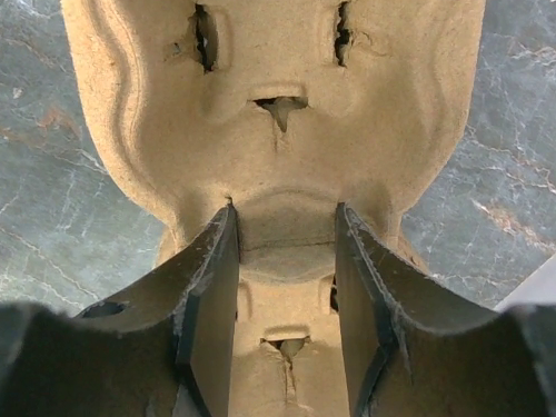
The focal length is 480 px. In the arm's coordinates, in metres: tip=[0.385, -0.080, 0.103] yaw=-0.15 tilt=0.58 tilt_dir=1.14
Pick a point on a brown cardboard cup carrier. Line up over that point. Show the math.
Brown cardboard cup carrier: pixel (269, 50)
Where the gripper would land: (288, 216)
Offset right in the image ~ -0.001 m
Offset up in the image ~ 0.047 m
Image right, in the arm's axes = (cos(yaw), sin(yaw)) = (cos(-0.15), sin(-0.15)) = (0.989, -0.149)
Image up, in the arm's axes = (-sin(yaw), cos(yaw)) = (0.149, 0.989)
Move = offset right * image right + offset up * image up = -0.001 * (0.989, -0.149) + 0.047 * (0.149, 0.989) = (0.006, 0.047) m
New position = tip + move = (0.385, -0.080) + (0.006, 0.047) = (0.391, -0.033) m
Length of the move = sqrt(0.006**2 + 0.047**2) = 0.047 m
Lined up already (within 0.02 m)? 0.047 >= 0.02, so no
